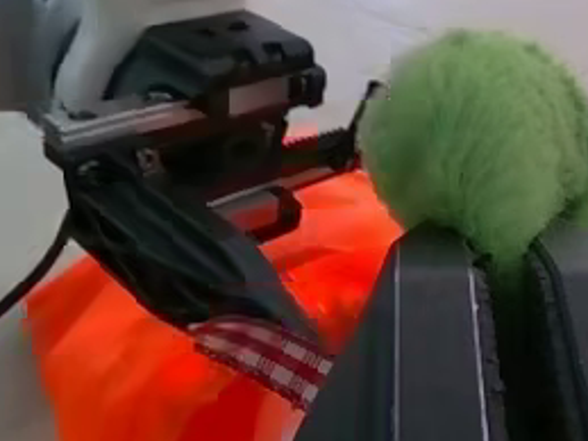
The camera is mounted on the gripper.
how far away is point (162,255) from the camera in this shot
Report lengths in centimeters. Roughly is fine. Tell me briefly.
Around 20 cm.
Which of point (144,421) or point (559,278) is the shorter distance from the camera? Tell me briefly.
Point (559,278).
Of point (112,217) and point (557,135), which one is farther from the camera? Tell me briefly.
Point (112,217), I'd say.
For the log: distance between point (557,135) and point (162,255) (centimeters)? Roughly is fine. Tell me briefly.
They're about 12 cm apart.
